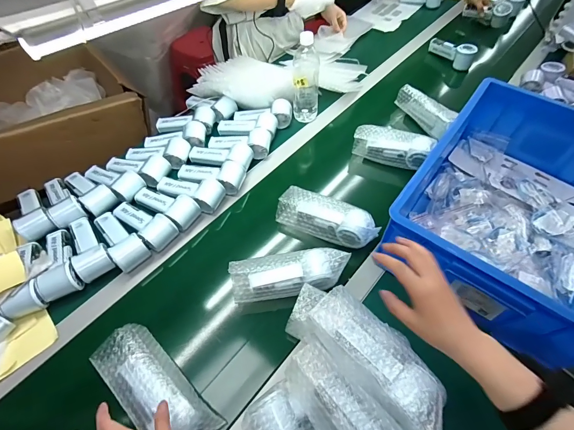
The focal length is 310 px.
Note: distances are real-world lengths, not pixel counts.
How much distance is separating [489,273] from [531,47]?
109.9 cm

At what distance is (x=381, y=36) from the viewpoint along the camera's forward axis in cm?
114.9

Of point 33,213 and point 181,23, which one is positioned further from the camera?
point 181,23

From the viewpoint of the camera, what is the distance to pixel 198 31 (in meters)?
1.589

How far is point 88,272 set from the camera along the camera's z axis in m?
0.576

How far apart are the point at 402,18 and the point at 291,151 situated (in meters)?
0.812

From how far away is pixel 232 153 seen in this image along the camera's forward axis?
2.407 ft

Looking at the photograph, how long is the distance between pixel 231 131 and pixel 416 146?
18.13 inches

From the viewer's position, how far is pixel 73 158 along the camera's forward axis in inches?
38.85

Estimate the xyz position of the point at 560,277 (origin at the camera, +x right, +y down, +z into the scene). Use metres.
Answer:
(0.493, 0.112, 0.564)

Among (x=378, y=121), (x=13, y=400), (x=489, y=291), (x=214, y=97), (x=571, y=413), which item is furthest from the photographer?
(x=378, y=121)

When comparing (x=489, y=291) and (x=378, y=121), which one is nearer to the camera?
(x=489, y=291)

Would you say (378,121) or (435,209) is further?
(378,121)

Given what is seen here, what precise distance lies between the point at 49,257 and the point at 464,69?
120.3cm

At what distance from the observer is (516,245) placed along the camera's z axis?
1.954ft

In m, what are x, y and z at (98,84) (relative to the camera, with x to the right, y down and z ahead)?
(-0.790, -0.547, 1.314)

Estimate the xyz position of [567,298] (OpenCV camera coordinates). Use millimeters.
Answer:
(490, 146, 548)

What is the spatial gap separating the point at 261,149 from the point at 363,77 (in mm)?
451

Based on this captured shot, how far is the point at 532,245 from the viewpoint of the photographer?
0.598 m

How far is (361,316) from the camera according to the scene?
0.443m

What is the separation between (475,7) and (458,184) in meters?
0.860

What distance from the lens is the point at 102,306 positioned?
1.947ft

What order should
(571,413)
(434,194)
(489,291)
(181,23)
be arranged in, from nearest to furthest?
1. (571,413)
2. (489,291)
3. (434,194)
4. (181,23)
